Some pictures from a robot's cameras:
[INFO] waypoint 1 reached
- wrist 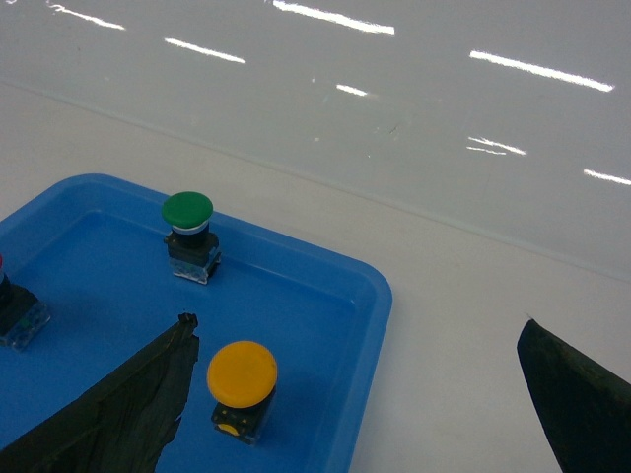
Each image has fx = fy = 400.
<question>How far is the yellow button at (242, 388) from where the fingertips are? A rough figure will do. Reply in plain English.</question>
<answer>The yellow button at (242, 388) sits 13 cm from the gripper's fingertips.</answer>
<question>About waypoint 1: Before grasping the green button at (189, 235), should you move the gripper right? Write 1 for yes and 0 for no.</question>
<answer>0</answer>
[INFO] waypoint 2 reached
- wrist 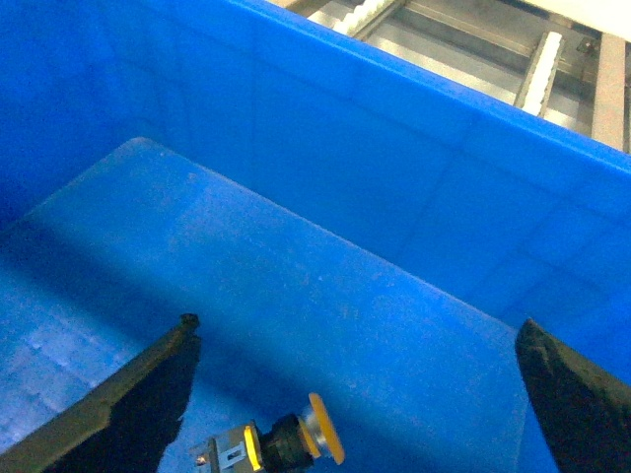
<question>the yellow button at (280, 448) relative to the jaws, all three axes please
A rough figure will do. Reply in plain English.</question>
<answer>In the tool frame, the yellow button at (280, 448) is offset from the fingertips by 3 cm left, 13 cm down and 5 cm forward.</answer>
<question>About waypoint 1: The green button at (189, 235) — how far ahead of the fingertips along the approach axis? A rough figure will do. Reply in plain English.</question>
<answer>Measured along the approach axis, the fingertips are short of the green button at (189, 235) by 19 cm.</answer>
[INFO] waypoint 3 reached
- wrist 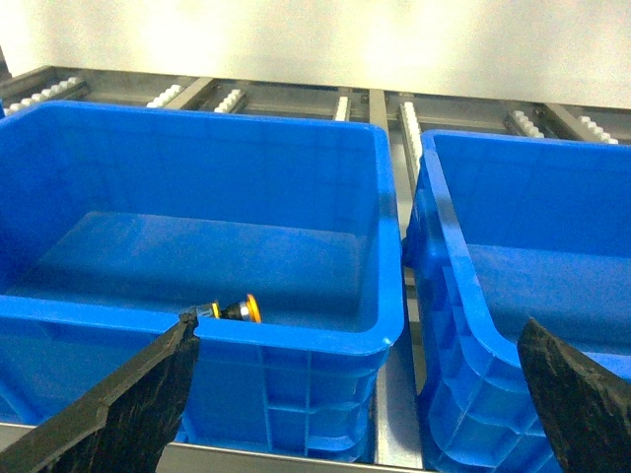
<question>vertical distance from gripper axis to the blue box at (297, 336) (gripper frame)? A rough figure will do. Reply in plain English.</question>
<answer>The up/down move of the end effector in its own frame that lines it up with the blue box at (297, 336) is 8 cm down.</answer>
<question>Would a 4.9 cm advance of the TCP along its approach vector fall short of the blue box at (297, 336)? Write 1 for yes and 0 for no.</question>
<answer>1</answer>
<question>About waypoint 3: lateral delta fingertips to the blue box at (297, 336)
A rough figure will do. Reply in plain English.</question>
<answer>The left/right displacement of the blue box at (297, 336) relative to the tool tip is 2 cm left.</answer>
